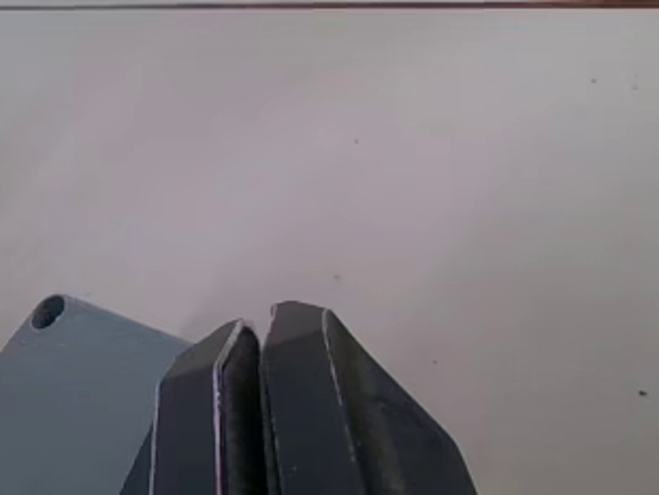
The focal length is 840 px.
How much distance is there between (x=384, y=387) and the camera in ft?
0.251

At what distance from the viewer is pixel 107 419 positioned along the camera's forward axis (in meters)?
0.120

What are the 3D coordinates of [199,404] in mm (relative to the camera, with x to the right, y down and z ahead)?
(-12, 15, 77)

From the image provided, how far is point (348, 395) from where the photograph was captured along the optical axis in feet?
0.236

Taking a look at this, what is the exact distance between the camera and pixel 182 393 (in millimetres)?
81

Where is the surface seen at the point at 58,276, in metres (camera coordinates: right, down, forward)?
(-0.077, 0.008, 0.231)

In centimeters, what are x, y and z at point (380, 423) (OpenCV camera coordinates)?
(0.4, 1.5, 7.0)

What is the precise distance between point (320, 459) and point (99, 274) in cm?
17.2

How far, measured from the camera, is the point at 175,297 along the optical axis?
8.21 inches

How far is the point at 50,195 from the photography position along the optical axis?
10.37 inches

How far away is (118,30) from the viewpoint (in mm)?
334

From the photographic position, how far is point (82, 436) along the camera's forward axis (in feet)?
0.386

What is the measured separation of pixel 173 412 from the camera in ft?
0.257
